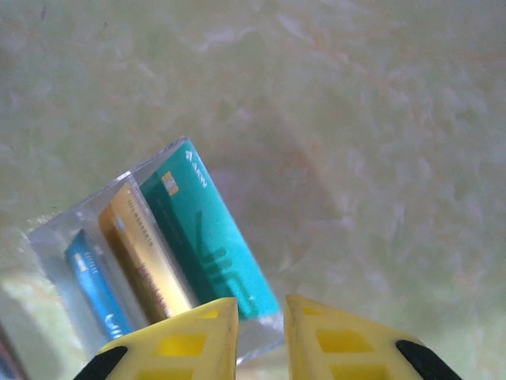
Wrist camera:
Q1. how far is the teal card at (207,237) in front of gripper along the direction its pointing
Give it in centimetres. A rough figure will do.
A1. To be level with the teal card at (207,237), the gripper must still advance 5 centimetres.

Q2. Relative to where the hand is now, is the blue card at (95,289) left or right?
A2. With respect to the fingers, the blue card at (95,289) is located on the left.

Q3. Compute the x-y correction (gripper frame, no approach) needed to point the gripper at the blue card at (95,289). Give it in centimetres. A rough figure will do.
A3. To center the blue card at (95,289) on the tool axis, the gripper moves 9 centimetres left and 5 centimetres down.

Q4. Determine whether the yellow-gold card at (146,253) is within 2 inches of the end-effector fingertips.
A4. no

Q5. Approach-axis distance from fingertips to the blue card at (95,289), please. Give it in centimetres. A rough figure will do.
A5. The axial distance from the jaws to the blue card at (95,289) is 6 centimetres.

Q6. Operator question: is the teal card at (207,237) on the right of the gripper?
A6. no

